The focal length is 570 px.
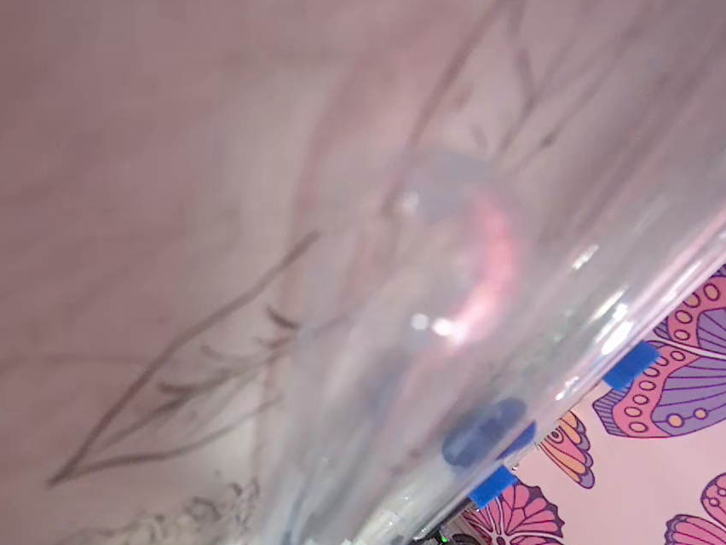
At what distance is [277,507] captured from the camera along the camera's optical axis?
10.0 centimetres

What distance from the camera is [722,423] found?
2.091 feet

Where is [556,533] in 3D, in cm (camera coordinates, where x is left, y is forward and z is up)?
(-21.6, 75.8, -29.3)

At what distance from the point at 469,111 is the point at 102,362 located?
1.30 inches

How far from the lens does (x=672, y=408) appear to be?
0.66 meters

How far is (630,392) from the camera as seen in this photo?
26.63 inches

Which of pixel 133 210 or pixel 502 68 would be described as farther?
pixel 502 68

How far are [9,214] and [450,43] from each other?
3.0 cm

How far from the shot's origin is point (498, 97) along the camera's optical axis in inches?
2.04

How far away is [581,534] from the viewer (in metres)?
0.74

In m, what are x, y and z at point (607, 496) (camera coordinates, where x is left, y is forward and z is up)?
(-0.249, 0.713, -0.232)

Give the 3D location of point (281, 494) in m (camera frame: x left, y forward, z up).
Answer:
(0.014, 0.096, -0.036)

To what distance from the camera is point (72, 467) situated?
41 mm

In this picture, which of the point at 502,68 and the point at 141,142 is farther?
the point at 502,68

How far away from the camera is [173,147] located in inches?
1.09

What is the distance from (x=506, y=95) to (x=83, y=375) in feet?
0.13

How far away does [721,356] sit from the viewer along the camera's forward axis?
2.058 ft

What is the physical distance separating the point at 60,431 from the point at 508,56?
4.2cm

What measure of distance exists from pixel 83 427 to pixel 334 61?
2.9cm
